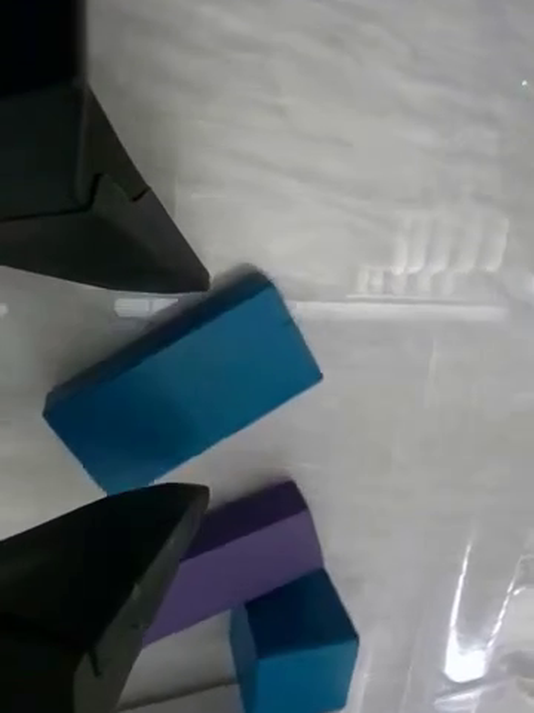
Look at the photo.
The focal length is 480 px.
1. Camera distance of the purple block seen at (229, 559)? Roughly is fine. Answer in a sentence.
The depth of the purple block seen at (229, 559) is 0.14 m.
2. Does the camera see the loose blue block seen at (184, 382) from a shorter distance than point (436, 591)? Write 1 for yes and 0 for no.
1
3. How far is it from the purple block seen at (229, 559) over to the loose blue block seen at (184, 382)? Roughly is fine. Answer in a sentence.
As the crow flies, the purple block seen at (229, 559) to the loose blue block seen at (184, 382) is 0.06 m.
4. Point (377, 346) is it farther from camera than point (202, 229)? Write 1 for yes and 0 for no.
1
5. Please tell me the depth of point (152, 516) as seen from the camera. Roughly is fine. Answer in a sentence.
The camera's distance to point (152, 516) comes out to 0.09 m.
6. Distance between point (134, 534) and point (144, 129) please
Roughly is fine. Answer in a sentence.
The direct distance between point (134, 534) and point (144, 129) works out to 0.08 m.
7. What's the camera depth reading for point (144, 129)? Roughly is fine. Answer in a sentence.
The z-distance from the camera to point (144, 129) is 0.10 m.
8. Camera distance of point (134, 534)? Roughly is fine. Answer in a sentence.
The z-distance from the camera to point (134, 534) is 0.08 m.
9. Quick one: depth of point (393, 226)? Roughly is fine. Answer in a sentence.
In this image, the depth of point (393, 226) is roughly 0.13 m.
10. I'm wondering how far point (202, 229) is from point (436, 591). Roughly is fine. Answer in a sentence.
Measured point to point, point (436, 591) and point (202, 229) are 0.17 m apart.
